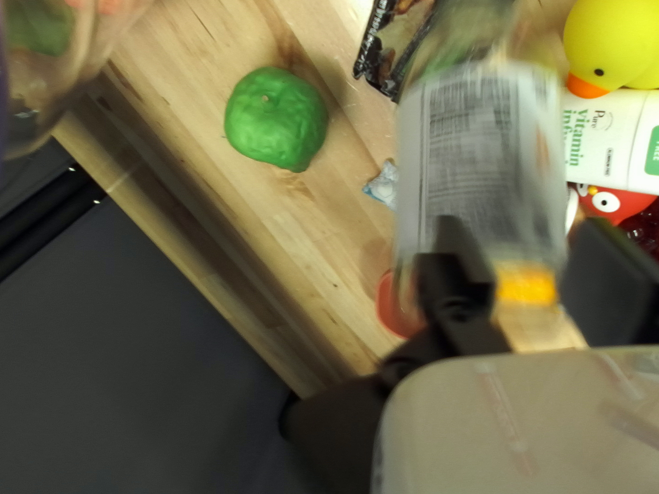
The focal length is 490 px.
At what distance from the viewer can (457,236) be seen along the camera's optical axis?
0.14 meters

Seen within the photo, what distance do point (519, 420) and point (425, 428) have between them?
0.52 inches

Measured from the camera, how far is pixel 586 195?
0.32 m

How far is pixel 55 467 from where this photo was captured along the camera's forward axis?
0.45 meters

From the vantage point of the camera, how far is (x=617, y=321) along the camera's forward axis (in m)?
0.13

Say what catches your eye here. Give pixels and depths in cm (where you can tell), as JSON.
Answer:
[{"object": "white stick", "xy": [634, 144], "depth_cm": 26.5}, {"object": "yellow duck", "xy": [648, 42], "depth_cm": 22.8}, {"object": "clear bottle", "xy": [480, 157]}]

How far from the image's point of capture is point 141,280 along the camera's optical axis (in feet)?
1.86

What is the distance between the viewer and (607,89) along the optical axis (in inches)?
9.81

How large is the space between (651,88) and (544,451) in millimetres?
268

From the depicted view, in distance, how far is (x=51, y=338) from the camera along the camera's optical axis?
0.48 metres

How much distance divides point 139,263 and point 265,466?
0.31 metres

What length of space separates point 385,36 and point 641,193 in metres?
0.19

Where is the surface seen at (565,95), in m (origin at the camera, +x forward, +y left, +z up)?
(0.286, -0.138, 0.088)

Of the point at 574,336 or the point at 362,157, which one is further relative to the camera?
the point at 574,336

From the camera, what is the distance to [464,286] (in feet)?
0.39

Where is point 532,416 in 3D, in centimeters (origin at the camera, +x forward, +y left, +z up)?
(6.8, -2.9, -2.4)

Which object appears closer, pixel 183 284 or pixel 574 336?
pixel 574 336

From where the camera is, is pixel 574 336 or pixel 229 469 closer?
pixel 574 336
